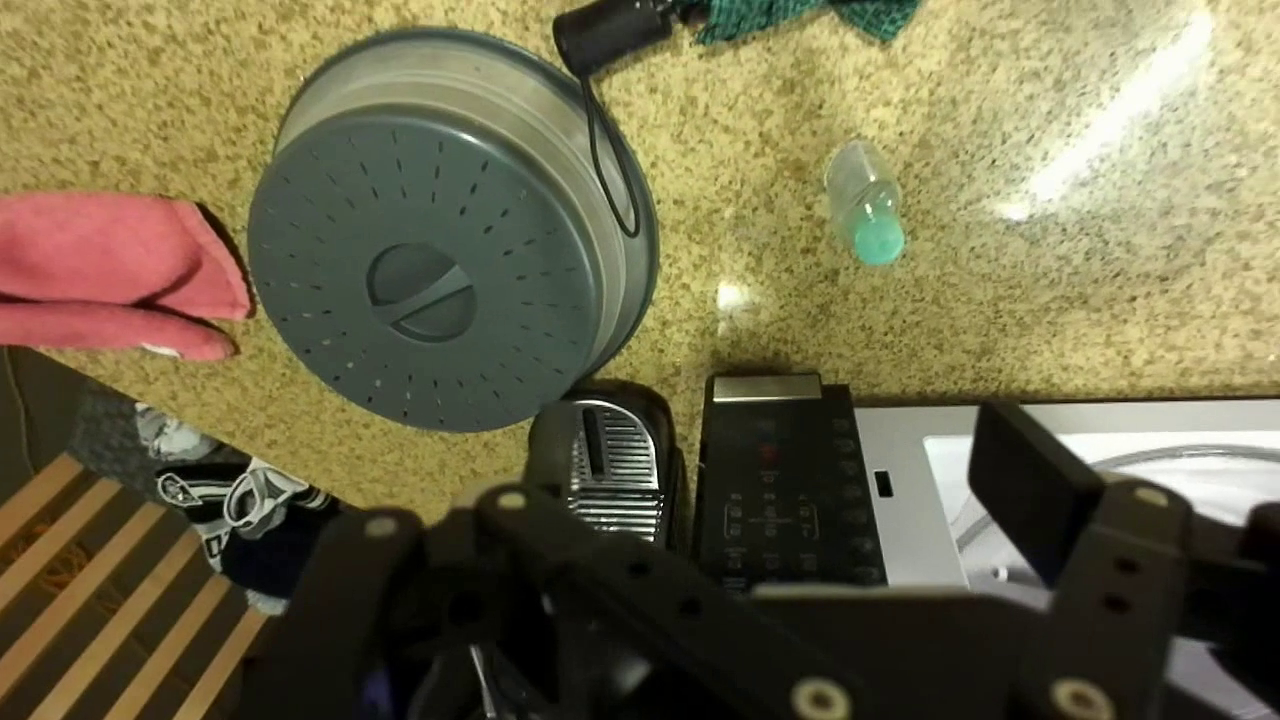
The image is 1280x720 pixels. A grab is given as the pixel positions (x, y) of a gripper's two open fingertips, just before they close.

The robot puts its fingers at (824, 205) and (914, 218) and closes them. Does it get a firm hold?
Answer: Yes

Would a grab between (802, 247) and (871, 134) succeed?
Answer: No

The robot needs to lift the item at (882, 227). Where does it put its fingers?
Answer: [[817, 232], [917, 192]]

